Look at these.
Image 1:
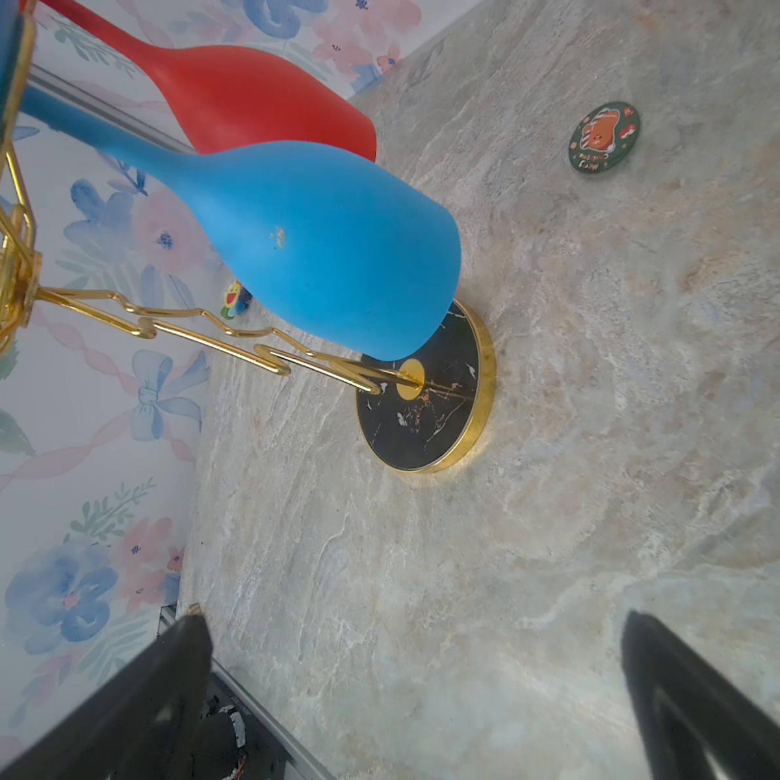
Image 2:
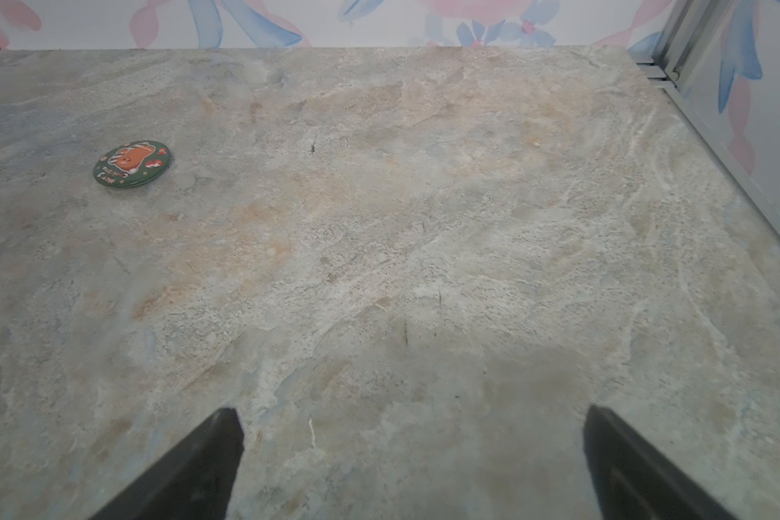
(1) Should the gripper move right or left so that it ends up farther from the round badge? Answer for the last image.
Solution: right
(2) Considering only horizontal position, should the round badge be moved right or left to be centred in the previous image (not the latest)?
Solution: left
